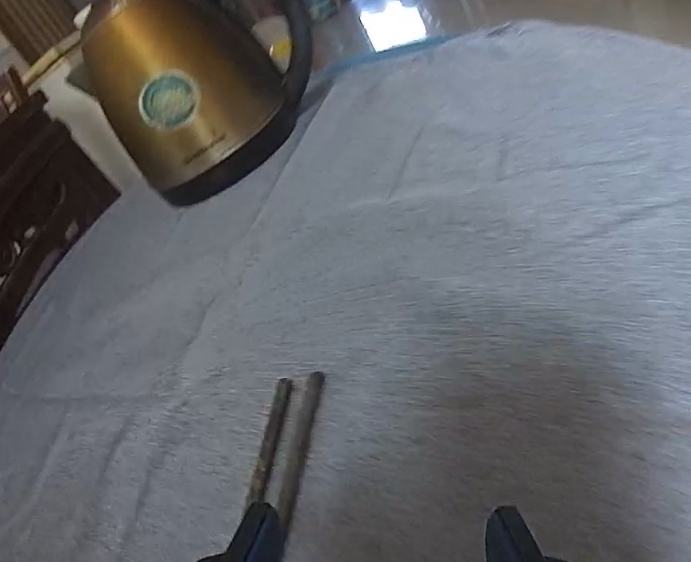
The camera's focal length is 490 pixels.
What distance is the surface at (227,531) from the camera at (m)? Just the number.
0.193
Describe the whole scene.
A table covered with a wrinkled grey cloth fills most of the view, with two thin dark sticks lying side by side near two dark gripper tips at the bottom edge. A gold-coloured kettle with a dark handle and base stands at the upper left. Dark carved wooden furniture is visible at the left edge, and a shiny floor reflects light in the background.
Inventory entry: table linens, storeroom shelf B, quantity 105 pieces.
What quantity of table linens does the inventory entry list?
The entry lists 105 pieces.
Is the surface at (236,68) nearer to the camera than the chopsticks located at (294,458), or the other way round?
chopsticks located at (294,458)
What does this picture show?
It shows a cloth-covered table with a gold-coloured kettle and two thin sticks on it, seen from a gripper's camera.
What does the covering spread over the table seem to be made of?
It seems to be made of fabric.
